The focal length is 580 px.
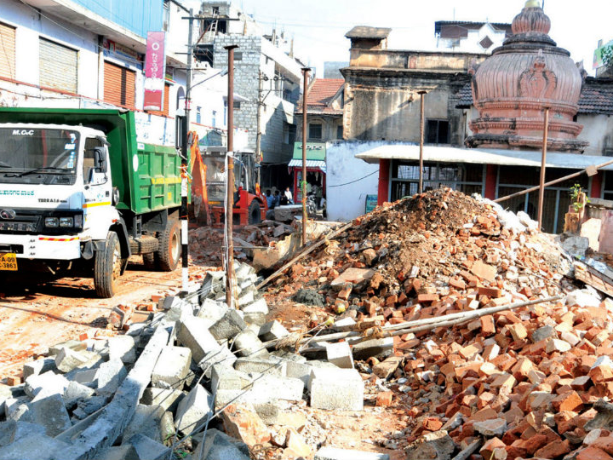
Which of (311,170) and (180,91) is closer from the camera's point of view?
(180,91)

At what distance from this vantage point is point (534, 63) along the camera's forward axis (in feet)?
49.0

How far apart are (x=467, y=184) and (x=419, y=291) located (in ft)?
29.5

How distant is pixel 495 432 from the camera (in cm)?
412

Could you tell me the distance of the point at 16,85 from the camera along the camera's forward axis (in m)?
14.0

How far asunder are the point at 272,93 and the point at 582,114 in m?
18.4

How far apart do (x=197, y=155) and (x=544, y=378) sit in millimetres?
14759

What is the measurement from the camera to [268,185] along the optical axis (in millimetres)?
35121

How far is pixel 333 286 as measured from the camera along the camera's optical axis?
8.87 m

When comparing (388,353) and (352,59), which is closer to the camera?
(388,353)

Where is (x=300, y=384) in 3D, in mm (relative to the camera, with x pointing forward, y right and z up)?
(5405, -49, -1438)

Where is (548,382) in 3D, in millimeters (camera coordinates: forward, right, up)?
(4610, 1974, -1247)

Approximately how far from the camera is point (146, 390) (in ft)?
16.2

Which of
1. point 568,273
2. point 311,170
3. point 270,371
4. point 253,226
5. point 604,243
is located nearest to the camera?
point 270,371

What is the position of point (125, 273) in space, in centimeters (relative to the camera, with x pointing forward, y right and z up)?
(1168, -356, -85)

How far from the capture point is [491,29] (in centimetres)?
3534

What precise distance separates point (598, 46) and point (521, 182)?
22914mm

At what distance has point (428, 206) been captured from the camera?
10.1 m

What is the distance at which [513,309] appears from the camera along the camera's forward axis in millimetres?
6717

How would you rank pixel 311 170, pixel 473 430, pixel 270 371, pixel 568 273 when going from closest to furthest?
pixel 473 430 → pixel 270 371 → pixel 568 273 → pixel 311 170

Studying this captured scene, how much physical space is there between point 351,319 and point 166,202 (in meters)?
5.97

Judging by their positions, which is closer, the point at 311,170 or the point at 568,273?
the point at 568,273

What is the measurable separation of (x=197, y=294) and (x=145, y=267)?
433 centimetres
